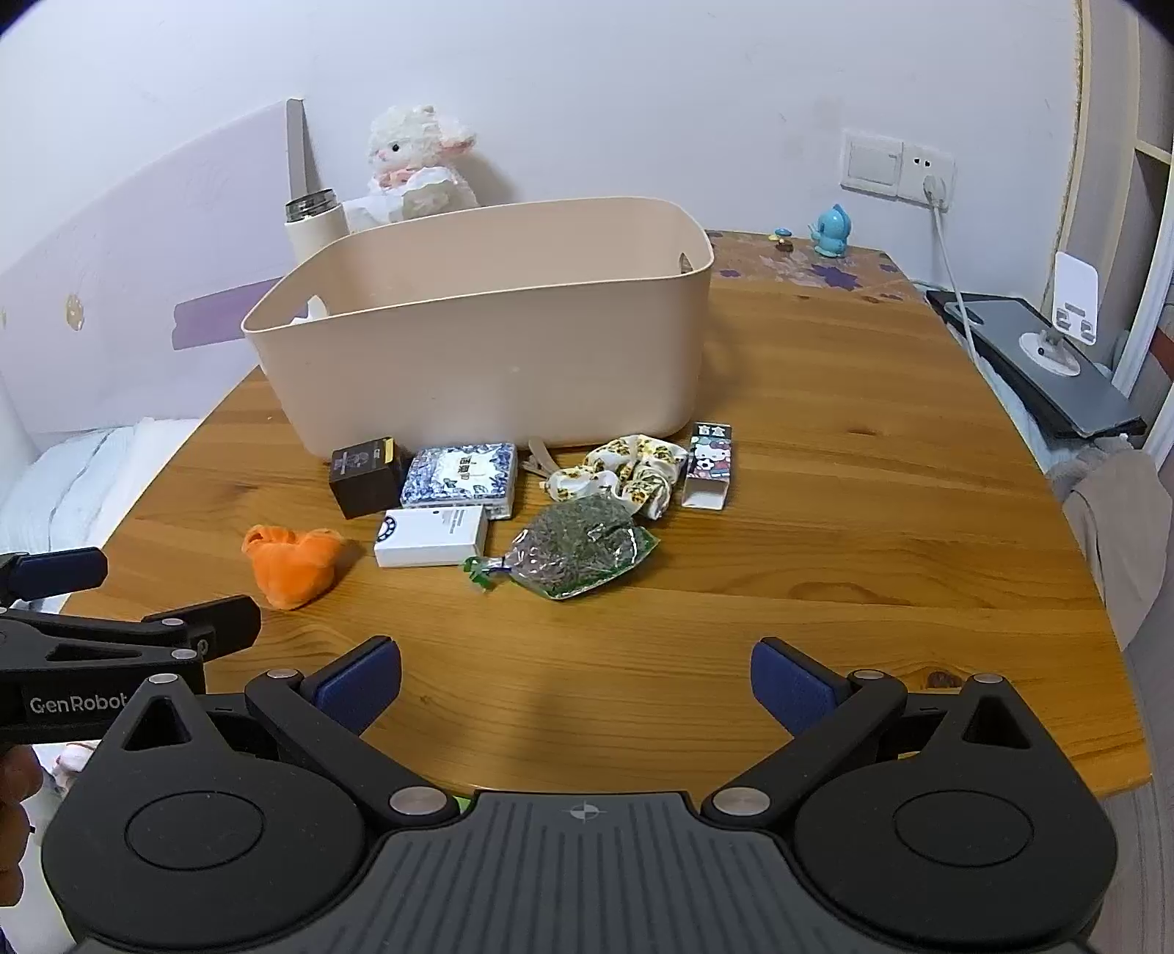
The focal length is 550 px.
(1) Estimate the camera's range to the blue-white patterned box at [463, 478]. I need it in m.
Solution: ~0.306 metres
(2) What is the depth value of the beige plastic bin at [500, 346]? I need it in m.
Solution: ~0.281 metres
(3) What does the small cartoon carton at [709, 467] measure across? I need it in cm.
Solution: ~2.5 centimetres
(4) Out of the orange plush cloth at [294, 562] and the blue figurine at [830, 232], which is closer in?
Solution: The orange plush cloth
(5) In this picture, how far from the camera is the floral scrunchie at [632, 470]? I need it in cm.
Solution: ~30.7 centimetres
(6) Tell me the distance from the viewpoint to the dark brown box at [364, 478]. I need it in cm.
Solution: ~30.6 centimetres
